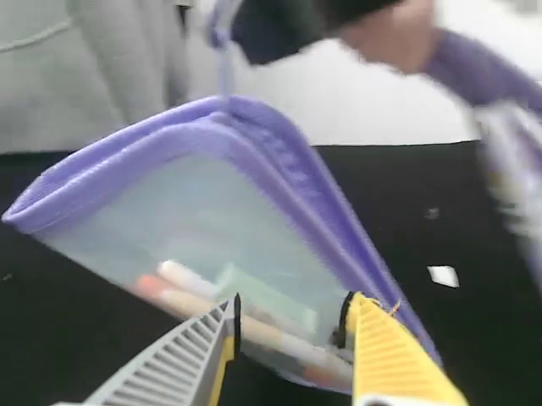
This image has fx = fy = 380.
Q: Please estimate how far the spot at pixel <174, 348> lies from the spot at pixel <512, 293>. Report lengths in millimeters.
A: About 408 millimetres, straight-line.
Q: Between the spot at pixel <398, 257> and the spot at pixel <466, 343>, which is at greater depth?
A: the spot at pixel <398, 257>
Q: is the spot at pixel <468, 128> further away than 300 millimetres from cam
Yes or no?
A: Yes
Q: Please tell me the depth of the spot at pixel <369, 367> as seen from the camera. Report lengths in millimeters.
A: It's about 97 millimetres away.
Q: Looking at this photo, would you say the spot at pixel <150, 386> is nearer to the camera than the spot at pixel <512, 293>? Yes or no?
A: Yes
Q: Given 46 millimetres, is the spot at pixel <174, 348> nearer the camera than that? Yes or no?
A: No
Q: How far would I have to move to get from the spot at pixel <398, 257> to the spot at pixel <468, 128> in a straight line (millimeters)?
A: Just about 522 millimetres.
